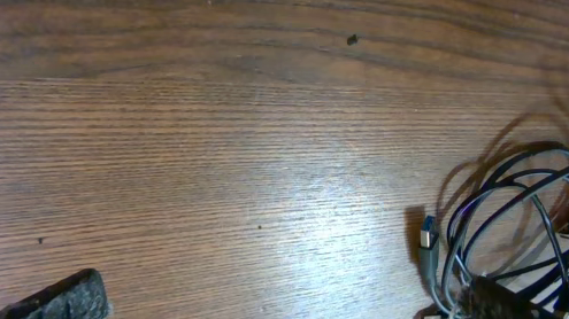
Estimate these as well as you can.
Camera-to-surface at <341, 69> range? Give it in cm. Round it. Spell it out.
Answer:
fifteen centimetres
Report the depth value at the surface at <501, 83>. Give it in cm. Round it. Spell it out.
Answer:
nineteen centimetres
How far into the scene is the surface at <168, 172>, counting from the camera? Give it in cm. Round it. Spell it out.
Answer:
fourteen centimetres
i need the depth for the surface at <235, 200>
Give it in cm. Round it. Spell it out.
Answer:
sixteen centimetres
What's the depth to the surface at <262, 135>? Give it in cm. Round it. Spell it out.
Answer:
fifteen centimetres
